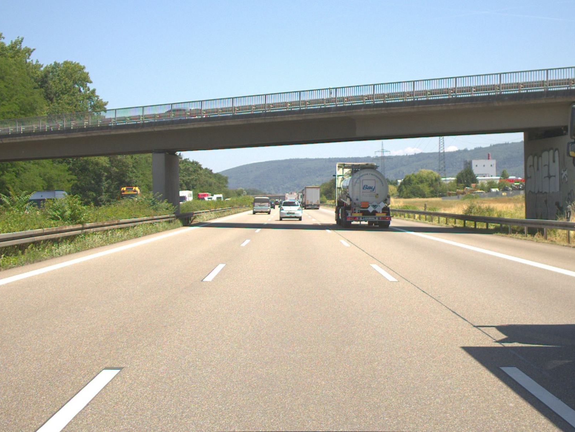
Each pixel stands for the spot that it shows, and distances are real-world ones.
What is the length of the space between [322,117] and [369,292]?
45.6m

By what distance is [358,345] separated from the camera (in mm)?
12876

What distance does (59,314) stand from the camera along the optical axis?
16.2m

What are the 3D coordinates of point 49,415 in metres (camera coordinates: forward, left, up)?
(8.66, 1.67, -1.39)

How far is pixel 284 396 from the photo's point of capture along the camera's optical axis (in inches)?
378

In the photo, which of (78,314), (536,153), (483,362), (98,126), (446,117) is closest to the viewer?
(483,362)

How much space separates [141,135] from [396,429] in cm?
7033

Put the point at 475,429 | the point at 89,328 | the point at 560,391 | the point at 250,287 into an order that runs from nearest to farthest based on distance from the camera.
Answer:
the point at 475,429 < the point at 560,391 < the point at 89,328 < the point at 250,287

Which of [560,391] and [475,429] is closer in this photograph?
[475,429]

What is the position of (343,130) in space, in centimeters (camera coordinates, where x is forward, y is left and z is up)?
(6673, -301, 459)

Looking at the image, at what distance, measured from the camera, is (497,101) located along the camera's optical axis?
190 ft

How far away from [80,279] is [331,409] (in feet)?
48.1

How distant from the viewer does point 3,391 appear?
983cm

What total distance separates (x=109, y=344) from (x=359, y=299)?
673 centimetres

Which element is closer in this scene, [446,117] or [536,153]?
[446,117]

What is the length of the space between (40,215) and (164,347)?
22477mm

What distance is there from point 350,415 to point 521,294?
11.6 m

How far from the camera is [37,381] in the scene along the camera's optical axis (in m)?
10.3

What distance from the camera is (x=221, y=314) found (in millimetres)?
16296

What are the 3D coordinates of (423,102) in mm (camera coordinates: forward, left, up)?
(60928, -6731, 5604)

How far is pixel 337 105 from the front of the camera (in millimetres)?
66014

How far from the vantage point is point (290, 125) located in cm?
6915

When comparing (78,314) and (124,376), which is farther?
(78,314)
